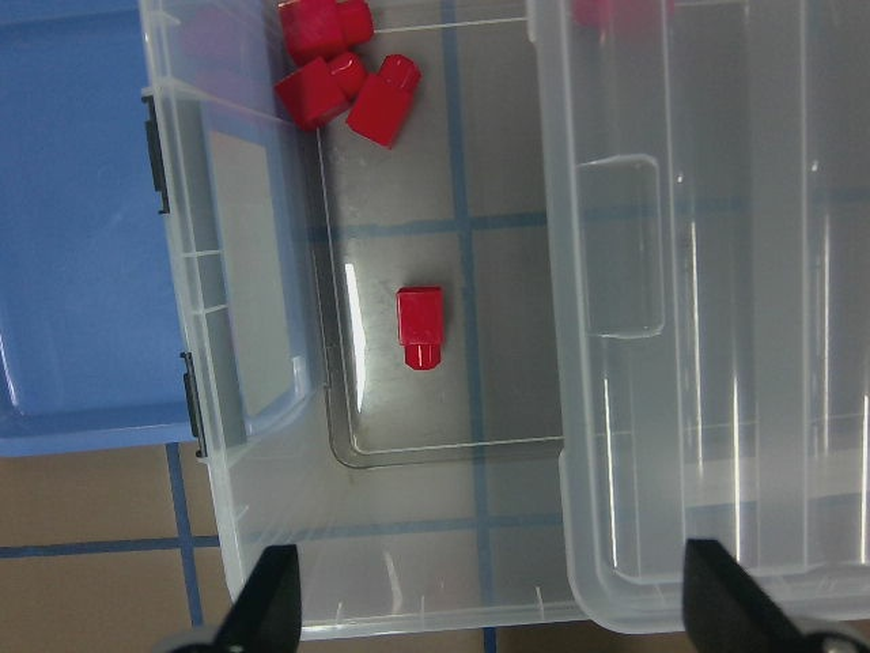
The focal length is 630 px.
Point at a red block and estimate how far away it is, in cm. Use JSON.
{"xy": [418, 305], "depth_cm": 43.0}
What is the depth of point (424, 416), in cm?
47.9
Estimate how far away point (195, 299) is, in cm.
29.7
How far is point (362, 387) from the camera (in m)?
0.476
